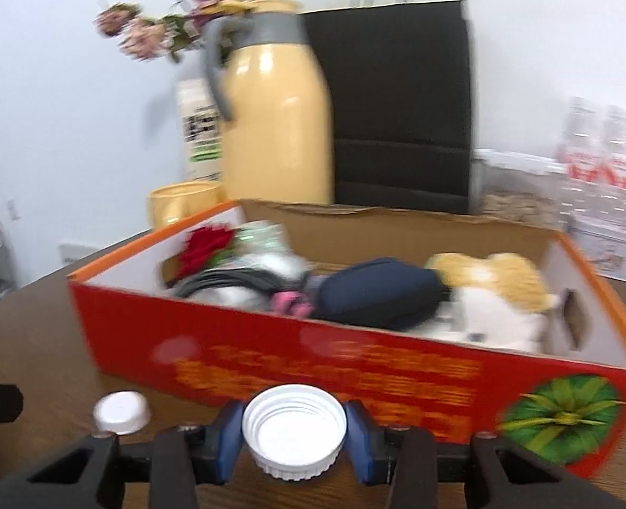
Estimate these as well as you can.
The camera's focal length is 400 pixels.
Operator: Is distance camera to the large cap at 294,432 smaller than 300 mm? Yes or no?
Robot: Yes.
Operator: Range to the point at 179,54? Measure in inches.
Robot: 21.5 in.
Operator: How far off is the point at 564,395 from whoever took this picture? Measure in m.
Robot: 0.134 m.
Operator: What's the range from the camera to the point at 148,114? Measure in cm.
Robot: 83.2 cm.
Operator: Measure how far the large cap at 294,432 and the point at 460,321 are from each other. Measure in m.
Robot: 0.124 m.
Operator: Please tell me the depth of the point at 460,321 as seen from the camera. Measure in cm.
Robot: 20.4 cm.
